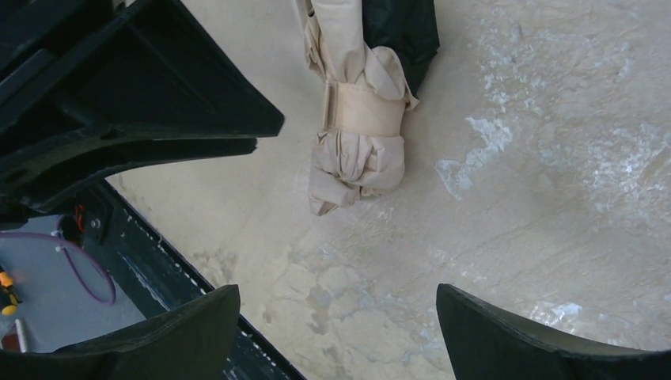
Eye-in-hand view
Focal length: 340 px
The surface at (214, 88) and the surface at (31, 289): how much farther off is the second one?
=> 501 millimeters
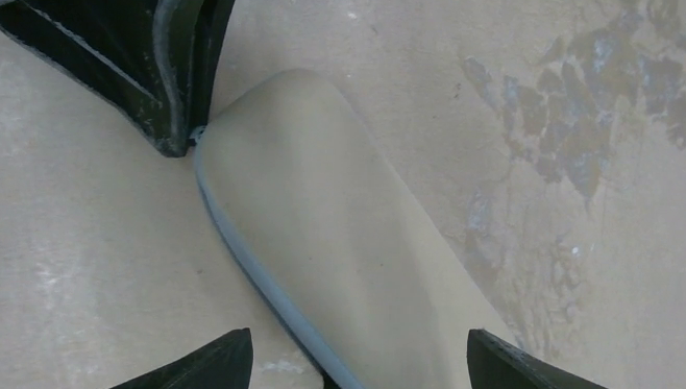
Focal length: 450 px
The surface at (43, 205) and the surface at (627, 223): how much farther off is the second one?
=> 72 millimeters
